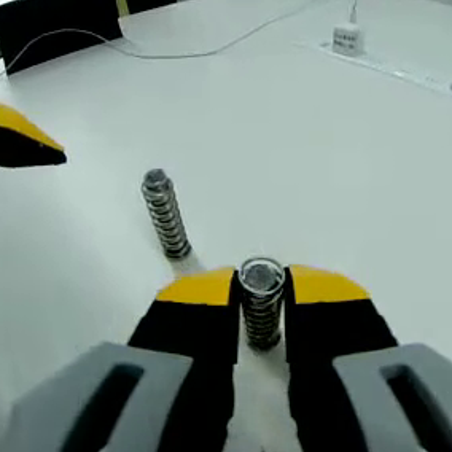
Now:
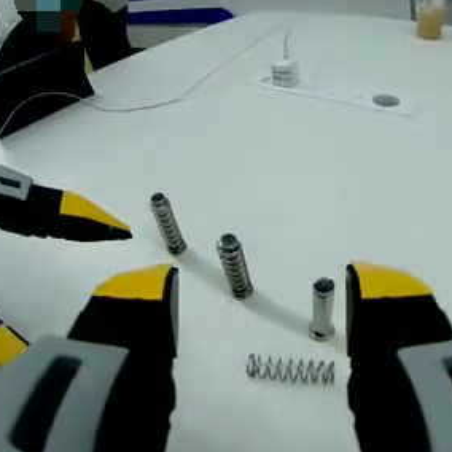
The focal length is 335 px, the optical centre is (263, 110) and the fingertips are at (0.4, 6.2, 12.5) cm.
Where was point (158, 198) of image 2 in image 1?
[157, 177]
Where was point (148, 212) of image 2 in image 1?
[140, 196]
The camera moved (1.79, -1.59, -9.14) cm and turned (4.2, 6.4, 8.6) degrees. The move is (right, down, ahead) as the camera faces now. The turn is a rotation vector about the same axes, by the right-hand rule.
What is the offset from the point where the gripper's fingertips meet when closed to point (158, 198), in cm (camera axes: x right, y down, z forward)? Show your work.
Same point in image 1: (157, 177)
Lens distortion: too large to triangulate
Depth by eye ≈ 23.8 cm
Right of the camera ≈ -7.9 cm
Down from the camera ≈ 6.6 cm
Offset = (right, down, depth) − fingertips = (-7.9, 6.6, 23.8) − (0.4, 6.2, 12.5) = (-8.3, 0.4, 11.3) cm
If I closed now, would that point be between the fingertips? no
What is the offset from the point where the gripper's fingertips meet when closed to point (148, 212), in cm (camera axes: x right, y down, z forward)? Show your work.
Same point in image 1: (140, 196)
Lens distortion: too large to triangulate
Depth by eye ≈ 30.3 cm
Right of the camera ≈ -11.2 cm
Down from the camera ≈ 10.0 cm
Offset = (right, down, depth) − fingertips = (-11.2, 10.0, 30.3) − (0.4, 6.2, 12.5) = (-11.6, 3.8, 17.8) cm
If I closed now, would that point be between the fingertips? no
